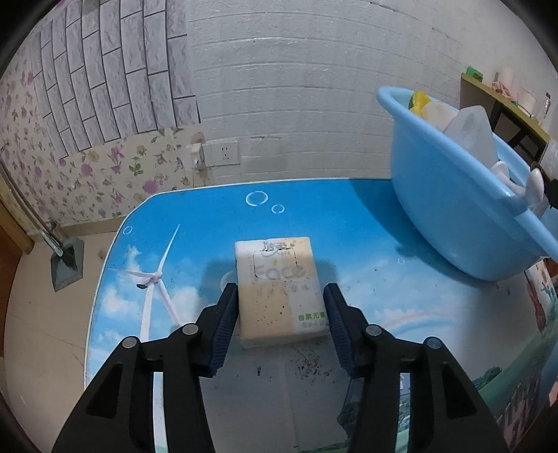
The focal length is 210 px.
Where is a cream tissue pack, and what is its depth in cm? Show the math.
Location: (279, 264)
Edges: (239, 294), (320, 287)
Size in the image = √((320 - 239)² + (294 - 287)²) = 81 px
True size ≈ 4.3 cm
Depth = focal length × true size / size in the image = 210 × 4.3 / 81 = 11.1 cm
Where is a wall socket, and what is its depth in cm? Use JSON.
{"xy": [223, 153], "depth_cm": 64.2}
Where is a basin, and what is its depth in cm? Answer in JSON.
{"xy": [446, 215], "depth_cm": 11.3}
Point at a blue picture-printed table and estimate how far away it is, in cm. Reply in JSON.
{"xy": [366, 244], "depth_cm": 15.7}
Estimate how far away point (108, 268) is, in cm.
13.7
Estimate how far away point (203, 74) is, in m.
0.43
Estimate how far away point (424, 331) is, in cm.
11.0
